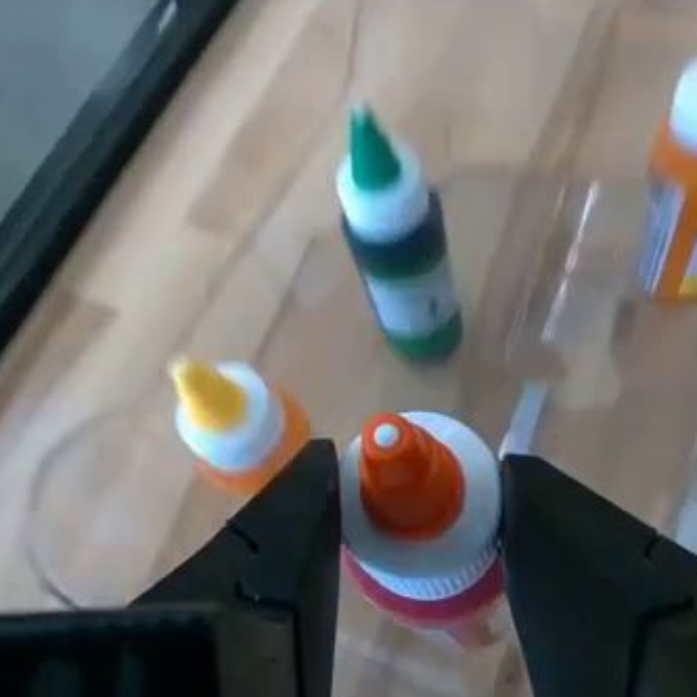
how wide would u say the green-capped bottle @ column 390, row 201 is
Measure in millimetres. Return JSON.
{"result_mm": 31}
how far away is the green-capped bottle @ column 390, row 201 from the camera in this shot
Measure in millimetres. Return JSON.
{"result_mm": 204}
